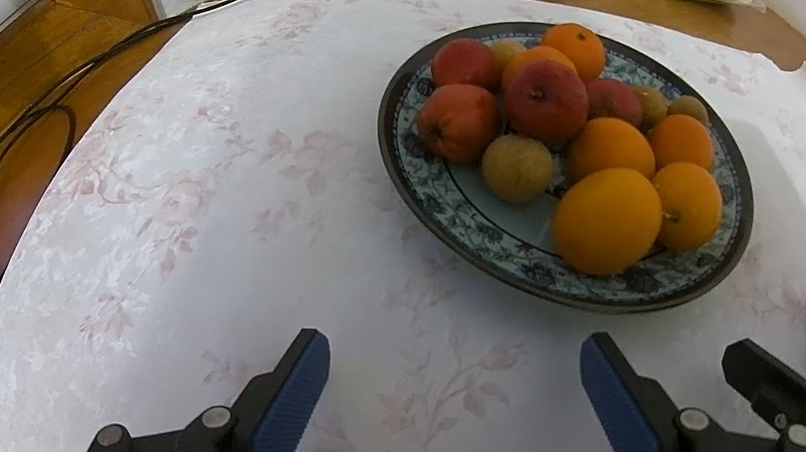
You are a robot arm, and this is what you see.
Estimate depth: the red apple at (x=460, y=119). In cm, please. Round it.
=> Approximately 14 cm.
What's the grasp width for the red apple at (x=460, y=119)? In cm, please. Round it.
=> The red apple at (x=460, y=119): about 3 cm.
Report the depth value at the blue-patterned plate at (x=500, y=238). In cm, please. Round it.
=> 15 cm from the camera.
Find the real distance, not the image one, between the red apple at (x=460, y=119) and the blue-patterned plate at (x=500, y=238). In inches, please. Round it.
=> Around 2 in.
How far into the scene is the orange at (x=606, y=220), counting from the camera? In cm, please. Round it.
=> The camera is 12 cm from the orange at (x=606, y=220).
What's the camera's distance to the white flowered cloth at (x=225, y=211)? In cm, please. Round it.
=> The camera is 15 cm from the white flowered cloth at (x=225, y=211).
